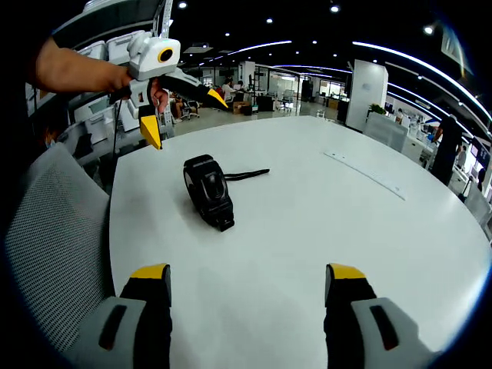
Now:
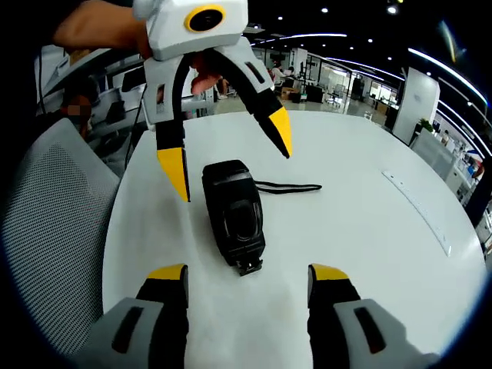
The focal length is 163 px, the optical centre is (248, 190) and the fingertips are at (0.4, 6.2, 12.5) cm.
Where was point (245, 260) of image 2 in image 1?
[221, 218]
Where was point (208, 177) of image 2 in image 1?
[189, 165]
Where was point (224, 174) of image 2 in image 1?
[199, 161]
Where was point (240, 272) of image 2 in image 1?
[220, 228]
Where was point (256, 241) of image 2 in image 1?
[226, 201]
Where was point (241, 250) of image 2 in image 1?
[217, 209]
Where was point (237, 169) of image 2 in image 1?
[207, 158]
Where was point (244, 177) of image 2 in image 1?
[212, 160]
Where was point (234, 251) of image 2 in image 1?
[212, 210]
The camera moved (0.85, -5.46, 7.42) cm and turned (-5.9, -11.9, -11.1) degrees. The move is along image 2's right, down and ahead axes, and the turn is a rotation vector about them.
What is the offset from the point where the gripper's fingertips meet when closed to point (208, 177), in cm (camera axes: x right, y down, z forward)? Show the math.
Match in image 1: (189, 165)
Lens distortion: too large to triangulate
Depth ≈ 13.5 cm
Right of the camera = (x - centre x) × depth / focal length = (208 - 248) × 13.5 / 163 = -3.3 cm
Down from the camera = (y - centre y) × depth / focal length = (177 - 190) × 13.5 / 163 = -1.1 cm
From the fingertips = (right, down, depth) - fingertips = (-3.3, -1.1, 13.5) - (0.4, 6.2, 12.5) = (-3.7, -7.3, 1.0) cm
Would closing now pinch that exact spot? no
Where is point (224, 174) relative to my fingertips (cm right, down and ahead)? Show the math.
Match in image 1: (199, 161)
Lens distortion: too large to triangulate
Depth ≈ 13.4 cm
Right of the camera = (x - centre x) × depth / focal length = (224 - 248) × 13.4 / 163 = -2.0 cm
Down from the camera = (y - centre y) × depth / focal length = (174 - 190) × 13.4 / 163 = -1.3 cm
From the fingertips = (right, down, depth) - fingertips = (-2.0, -1.3, 13.4) - (0.4, 6.2, 12.5) = (-2.4, -7.5, 0.9) cm
Would closing now pinch that exact spot? no
